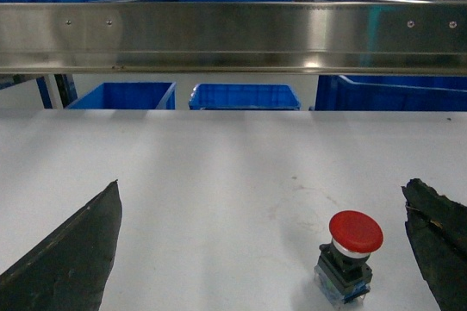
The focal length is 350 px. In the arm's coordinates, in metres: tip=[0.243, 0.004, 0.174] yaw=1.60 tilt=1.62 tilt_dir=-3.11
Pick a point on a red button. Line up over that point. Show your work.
Red button: pixel (349, 255)
Going straight down, the gripper lands: below the picture
Offset right in the picture ≈ 0.077 m
Offset up in the picture ≈ 0.100 m
Picture right, in the arm's axes = (cos(yaw), sin(yaw)) = (cos(1.60), sin(1.60)) = (-0.029, 1.000)
Picture up, in the arm's axes = (-sin(yaw), cos(yaw)) = (-1.000, -0.029)
Move = offset right × picture right + offset up × picture up = 0.077 × (-0.029, 1.000) + 0.100 × (-1.000, -0.029) = (-0.102, 0.074) m
New position = tip + move = (0.243, 0.004) + (-0.102, 0.074) = (0.141, 0.078) m
Distance to move = √((-0.102)² + 0.074²) = 0.126 m
Lined up to begin with (within 0.02 m)? 0.126 ≥ 0.02, so no
